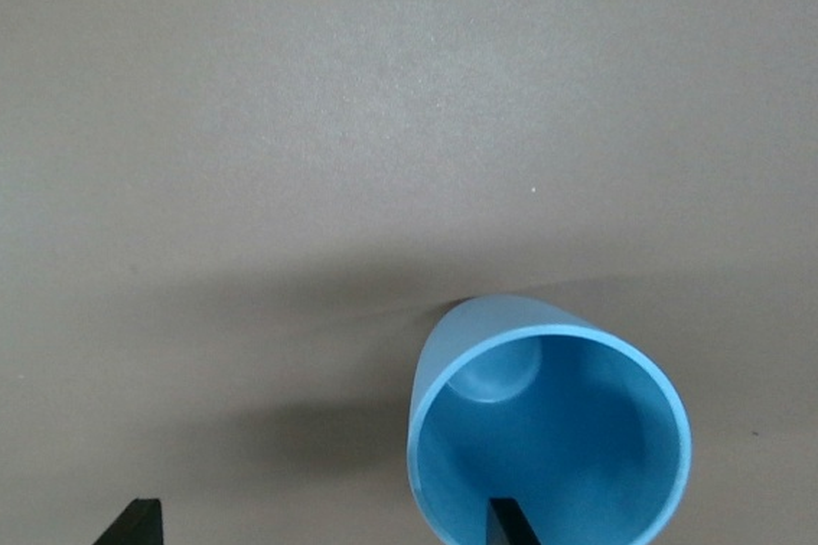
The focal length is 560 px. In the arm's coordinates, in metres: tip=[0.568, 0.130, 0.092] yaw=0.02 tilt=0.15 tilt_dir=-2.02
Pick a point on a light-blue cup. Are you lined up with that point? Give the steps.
Light-blue cup: pixel (540, 410)
Going straight down, the gripper lands at: (353, 385)
Gap right in the picture ≈ 0.083 m
Gap up in the picture ≈ -0.005 m
Picture right, in the arm's axes = (cos(yaw), sin(yaw)) = (cos(0.02), sin(0.02)) = (1.000, 0.020)
Picture up, in the arm's axes = (-sin(yaw), cos(yaw)) = (-0.020, 1.000)
Move = gap right × picture right + gap up × picture up = 0.083 × (1.000, 0.020) + (-0.005) × (-0.020, 1.000) = (0.083, -0.003) m
New position = tip + move = (0.568, 0.130) + (0.083, -0.003) = (0.651, 0.127) m
Distance to move = √(0.083² + (-0.003)²) = 0.083 m
Lined up (within 0.02 m)? 0.083 ≥ 0.02, so no
